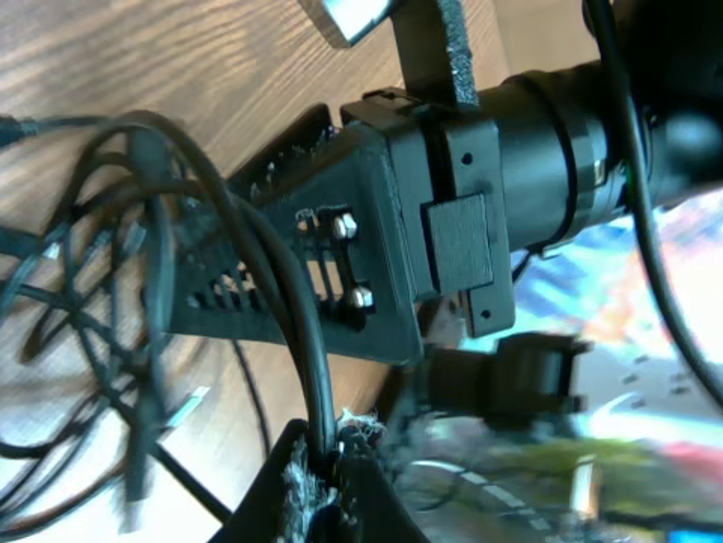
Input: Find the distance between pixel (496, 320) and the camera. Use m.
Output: It's about 0.144 meters away.
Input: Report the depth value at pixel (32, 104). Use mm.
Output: Maybe 217 millimeters.
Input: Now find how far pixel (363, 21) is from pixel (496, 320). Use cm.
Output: About 9.1 centimeters.
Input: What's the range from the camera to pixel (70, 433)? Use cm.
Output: The camera is 23.0 centimeters from pixel (70, 433).
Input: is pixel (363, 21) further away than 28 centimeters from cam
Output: no
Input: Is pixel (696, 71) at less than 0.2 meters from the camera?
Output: yes
